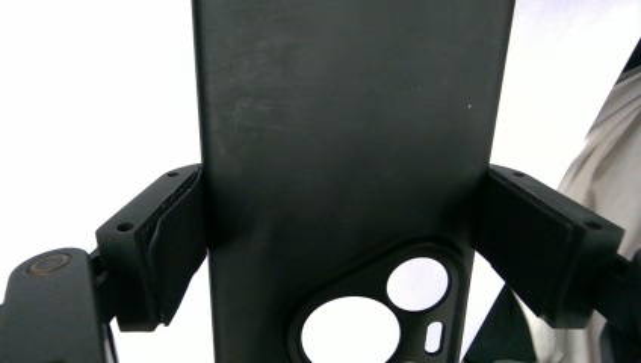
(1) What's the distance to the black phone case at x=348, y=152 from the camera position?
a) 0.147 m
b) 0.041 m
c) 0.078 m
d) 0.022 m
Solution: c
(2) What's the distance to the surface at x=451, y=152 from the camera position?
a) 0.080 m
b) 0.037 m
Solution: a
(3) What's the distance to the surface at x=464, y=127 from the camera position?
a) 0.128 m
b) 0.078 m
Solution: b
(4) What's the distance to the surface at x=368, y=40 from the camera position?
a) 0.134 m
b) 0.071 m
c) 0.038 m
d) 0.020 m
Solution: b
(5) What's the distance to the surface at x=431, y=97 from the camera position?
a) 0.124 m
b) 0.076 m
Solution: b
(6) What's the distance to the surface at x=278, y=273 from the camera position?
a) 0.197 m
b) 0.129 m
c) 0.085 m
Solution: c
